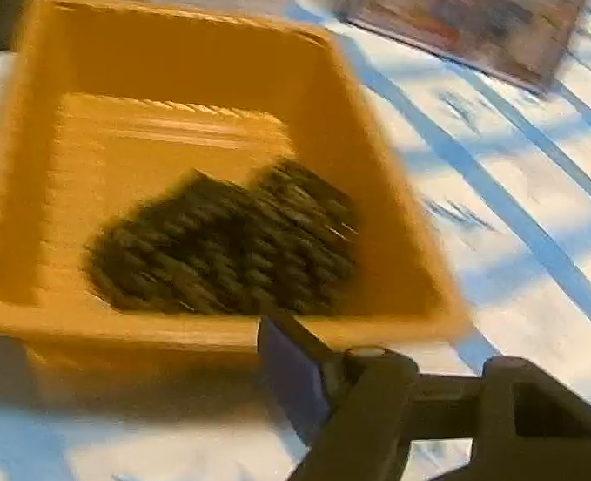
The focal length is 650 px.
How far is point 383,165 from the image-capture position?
349 mm

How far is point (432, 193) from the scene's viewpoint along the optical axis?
0.448m

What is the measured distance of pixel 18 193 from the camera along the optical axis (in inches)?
11.12

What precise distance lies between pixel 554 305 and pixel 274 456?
0.220m

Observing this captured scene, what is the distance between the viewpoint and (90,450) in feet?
0.822

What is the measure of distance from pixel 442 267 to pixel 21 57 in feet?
0.818

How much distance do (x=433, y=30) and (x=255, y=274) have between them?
0.401 meters

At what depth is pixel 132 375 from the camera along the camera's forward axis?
0.283 metres

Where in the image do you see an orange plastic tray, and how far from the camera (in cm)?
(164,16), 40.2 cm

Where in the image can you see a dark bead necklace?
(225, 247)

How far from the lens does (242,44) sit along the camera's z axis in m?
0.430

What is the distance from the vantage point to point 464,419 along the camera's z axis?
0.335 feet

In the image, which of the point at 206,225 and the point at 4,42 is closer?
the point at 206,225

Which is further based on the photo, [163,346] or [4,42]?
[4,42]

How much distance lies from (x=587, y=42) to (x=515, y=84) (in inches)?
10.91

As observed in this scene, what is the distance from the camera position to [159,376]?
0.939 feet

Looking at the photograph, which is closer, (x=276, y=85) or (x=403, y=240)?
(x=403, y=240)

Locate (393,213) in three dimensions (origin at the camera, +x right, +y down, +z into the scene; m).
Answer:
(0.051, -0.013, 0.331)

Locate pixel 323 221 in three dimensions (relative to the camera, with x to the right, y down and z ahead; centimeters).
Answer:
(1.4, -0.9, 33.5)
